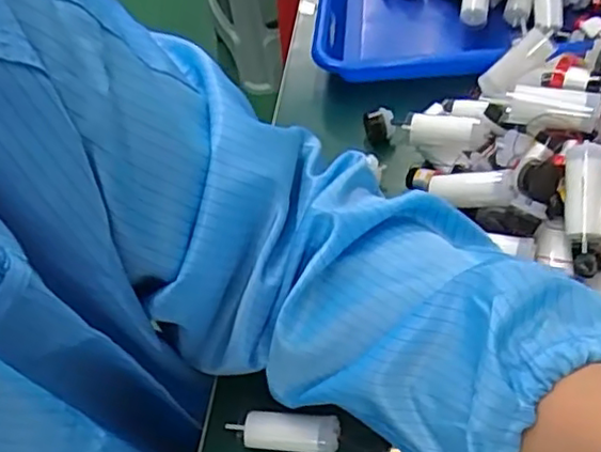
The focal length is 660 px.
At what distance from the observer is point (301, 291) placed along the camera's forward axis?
0.292 m

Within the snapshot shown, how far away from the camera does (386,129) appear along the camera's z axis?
1.605ft

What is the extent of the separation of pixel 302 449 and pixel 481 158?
20.9cm

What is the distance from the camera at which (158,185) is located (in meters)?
0.265

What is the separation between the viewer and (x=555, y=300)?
228 millimetres

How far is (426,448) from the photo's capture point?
0.261m

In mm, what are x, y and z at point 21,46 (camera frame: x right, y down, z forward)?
(-83, -52, 217)

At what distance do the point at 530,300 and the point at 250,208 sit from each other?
0.394 ft

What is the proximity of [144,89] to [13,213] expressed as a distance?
72mm

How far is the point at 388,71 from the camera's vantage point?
51.5cm

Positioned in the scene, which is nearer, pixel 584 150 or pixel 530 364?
pixel 530 364

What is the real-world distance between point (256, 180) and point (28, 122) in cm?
9.1

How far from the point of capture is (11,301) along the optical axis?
8.56 inches

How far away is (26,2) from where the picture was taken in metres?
0.226

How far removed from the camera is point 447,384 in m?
0.244

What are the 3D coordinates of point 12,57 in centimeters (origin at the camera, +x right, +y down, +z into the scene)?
(-8.5, -4.8, 21.5)

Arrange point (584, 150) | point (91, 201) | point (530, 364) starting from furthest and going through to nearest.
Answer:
point (584, 150)
point (91, 201)
point (530, 364)

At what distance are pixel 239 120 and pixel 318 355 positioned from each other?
4.13 inches

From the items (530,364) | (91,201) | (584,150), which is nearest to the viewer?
(530,364)

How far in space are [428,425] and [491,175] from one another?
0.185 meters

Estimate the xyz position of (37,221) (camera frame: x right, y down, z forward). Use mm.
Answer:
(-87, 0, 231)

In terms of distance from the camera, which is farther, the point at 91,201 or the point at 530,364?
the point at 91,201
